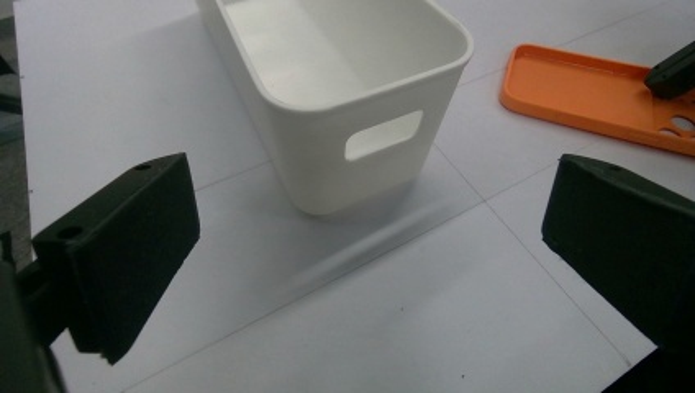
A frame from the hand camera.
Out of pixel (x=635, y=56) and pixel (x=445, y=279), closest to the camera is pixel (x=445, y=279).
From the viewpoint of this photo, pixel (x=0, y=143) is 1039 mm away.
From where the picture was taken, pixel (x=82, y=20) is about 323 mm away.
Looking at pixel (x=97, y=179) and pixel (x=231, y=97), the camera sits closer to pixel (x=97, y=179).
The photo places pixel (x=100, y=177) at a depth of 228 mm.
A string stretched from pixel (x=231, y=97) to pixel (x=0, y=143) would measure 1210 mm.
